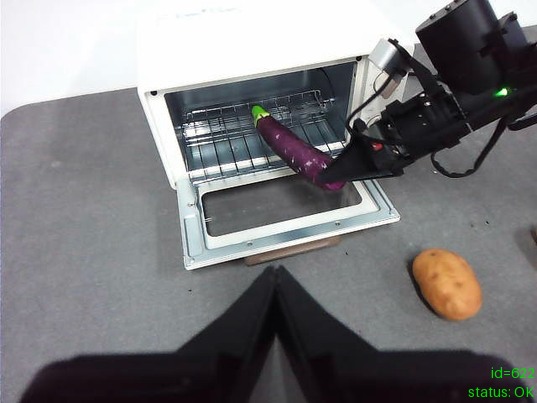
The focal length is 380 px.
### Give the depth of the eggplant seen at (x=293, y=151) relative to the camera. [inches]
19.9

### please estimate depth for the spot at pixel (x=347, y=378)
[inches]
2.0

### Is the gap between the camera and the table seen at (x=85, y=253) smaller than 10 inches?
no

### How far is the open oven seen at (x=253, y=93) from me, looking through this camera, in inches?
27.4

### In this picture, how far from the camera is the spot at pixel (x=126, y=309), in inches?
19.3

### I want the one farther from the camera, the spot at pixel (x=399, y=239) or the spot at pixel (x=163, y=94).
spot at pixel (x=399, y=239)

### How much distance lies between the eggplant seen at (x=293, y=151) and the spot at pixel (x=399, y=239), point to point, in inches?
7.8

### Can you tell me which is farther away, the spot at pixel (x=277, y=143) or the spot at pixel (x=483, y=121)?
spot at pixel (x=277, y=143)

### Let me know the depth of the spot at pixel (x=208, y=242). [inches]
19.5

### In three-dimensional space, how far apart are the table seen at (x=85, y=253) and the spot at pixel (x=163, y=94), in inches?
10.2

